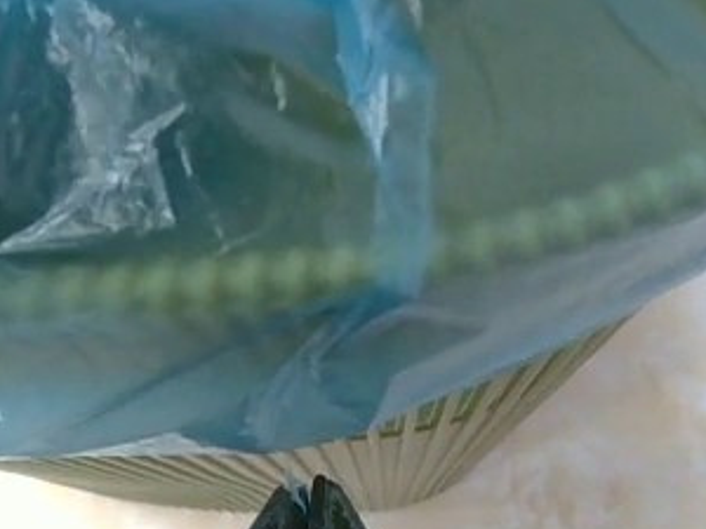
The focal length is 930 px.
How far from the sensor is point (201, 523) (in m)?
0.347

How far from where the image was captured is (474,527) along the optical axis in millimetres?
342

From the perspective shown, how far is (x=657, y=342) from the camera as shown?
0.366m

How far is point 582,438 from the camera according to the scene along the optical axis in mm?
353

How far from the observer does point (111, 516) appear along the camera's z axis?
34.9 centimetres

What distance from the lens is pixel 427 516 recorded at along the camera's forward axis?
344 mm

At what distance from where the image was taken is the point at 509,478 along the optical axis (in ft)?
1.141
